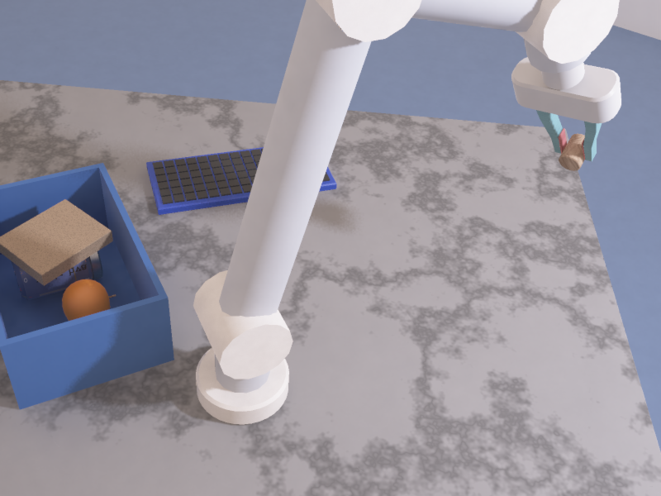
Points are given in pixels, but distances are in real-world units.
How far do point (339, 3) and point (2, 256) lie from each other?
2.457 ft

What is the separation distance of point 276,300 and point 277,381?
15.0cm

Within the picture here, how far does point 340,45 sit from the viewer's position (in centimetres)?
72.2

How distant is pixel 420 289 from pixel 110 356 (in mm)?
462

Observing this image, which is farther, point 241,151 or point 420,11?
point 241,151

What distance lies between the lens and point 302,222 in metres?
0.850

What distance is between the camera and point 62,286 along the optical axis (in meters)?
1.114

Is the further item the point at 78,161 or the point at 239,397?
the point at 78,161

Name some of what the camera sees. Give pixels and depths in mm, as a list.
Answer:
- cylinder (573, 153): 1012 mm
- box (54, 241): 1075 mm

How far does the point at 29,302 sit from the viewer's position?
1.128m

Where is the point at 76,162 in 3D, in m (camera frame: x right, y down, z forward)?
(-0.436, -0.147, 1.376)

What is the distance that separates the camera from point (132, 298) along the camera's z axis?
1.147 m

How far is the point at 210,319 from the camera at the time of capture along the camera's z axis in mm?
935

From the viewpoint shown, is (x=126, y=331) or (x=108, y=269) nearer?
(x=126, y=331)

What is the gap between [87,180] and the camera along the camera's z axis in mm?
1182

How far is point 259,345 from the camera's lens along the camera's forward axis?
925 millimetres

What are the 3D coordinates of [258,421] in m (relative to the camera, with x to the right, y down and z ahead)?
(-0.091, 0.217, 1.005)

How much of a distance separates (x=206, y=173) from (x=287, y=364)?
418mm
